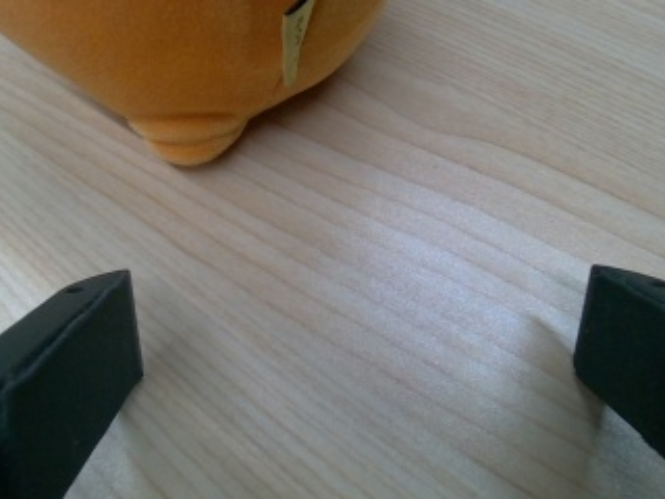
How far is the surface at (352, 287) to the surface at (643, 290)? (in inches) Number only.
2.2
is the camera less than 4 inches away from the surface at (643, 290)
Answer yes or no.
Yes
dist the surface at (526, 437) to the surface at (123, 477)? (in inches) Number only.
3.2
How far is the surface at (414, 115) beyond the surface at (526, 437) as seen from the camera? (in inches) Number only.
1.5
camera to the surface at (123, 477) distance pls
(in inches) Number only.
3.5
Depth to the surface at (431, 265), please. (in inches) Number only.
4.4
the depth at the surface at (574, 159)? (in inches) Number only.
5.0
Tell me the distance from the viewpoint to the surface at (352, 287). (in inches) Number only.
4.3
